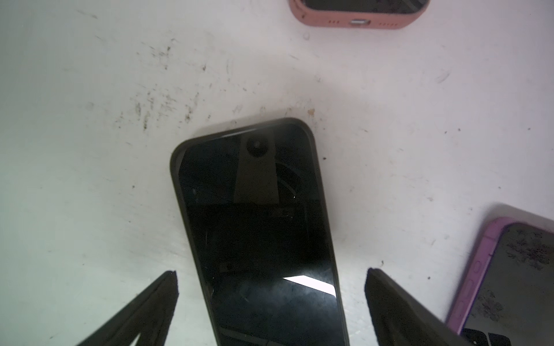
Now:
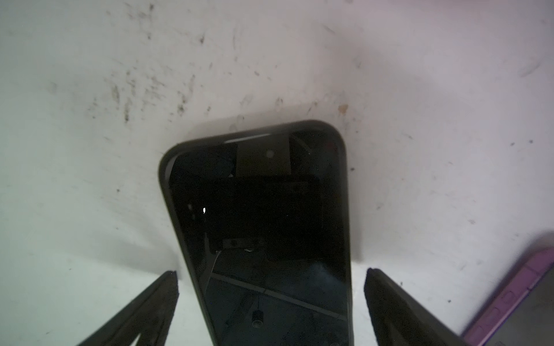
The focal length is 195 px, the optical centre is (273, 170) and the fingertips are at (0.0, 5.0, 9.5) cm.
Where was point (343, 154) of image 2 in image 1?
[314, 143]
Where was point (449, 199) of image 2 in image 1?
[407, 180]
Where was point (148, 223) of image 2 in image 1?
[157, 215]
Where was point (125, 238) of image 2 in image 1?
[135, 231]
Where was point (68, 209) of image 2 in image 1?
[88, 206]
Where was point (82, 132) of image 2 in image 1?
[109, 139]
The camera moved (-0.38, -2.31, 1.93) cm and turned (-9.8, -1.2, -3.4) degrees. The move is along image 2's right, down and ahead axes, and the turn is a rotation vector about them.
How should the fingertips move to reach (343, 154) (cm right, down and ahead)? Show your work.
In image 1: (314, 143)
Lens distortion: small
Without the rotation = (314, 143) rotated by (9.8, 1.2, 3.4) degrees = (323, 110)
Parallax in y = 110 - 154 = -44 px
Pixels from centre = 110 - 170 = -60 px
Depth = (focal length · move down - pixels from centre · move ahead) / parallax = (195 · (-2.31) - (-60) · 1.93) / (-44) = (-450.45 - (-115.8)) / (-44) = -334.65 / (-44) = 7.6 cm
Right of the camera = (x - centre x) · depth / focal length = (343 - 273) · 7.6 / 195 = 2.7 cm
Down from the camera = (y - centre y) · depth / focal length = (154 - 170) · 7.6 / 195 = -0.6 cm
Offset = (right, down, depth) - fingertips = (2.7, -0.6, 7.6) - (0.0, 5.0, 9.5) = (2.7, -5.6, -1.9) cm
Between the fingers? no
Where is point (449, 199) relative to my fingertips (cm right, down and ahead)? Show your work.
In image 1: (407, 180)
Lens distortion: small
Without the rotation = (407, 180) rotated by (9.8, 1.2, 3.4) degrees = (414, 155)
Parallax in y = 155 - 199 = -44 px
Pixels from centre = 155 - 170 = -15 px
Depth = (focal length · move down - pixels from centre · move ahead) / parallax = (195 · (-2.31) - (-15) · 1.93) / (-44) = (-450.45 - (-28.95)) / (-44) = -421.5 / (-44) = 9.6 cm
Right of the camera = (x - centre x) · depth / focal length = (449 - 273) · 9.6 / 195 = 8.7 cm
Down from the camera = (y - centre y) · depth / focal length = (199 - 170) · 9.6 / 195 = 1.4 cm
Offset = (right, down, depth) - fingertips = (8.7, 1.4, 9.6) - (0.0, 5.0, 9.5) = (8.7, -3.6, 0.1) cm
Between the fingers? no
